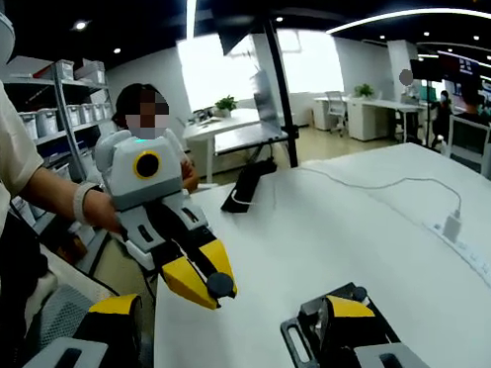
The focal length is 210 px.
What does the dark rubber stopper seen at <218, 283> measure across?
About 1.8 cm.
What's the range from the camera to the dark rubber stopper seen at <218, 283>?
About 13.4 cm.
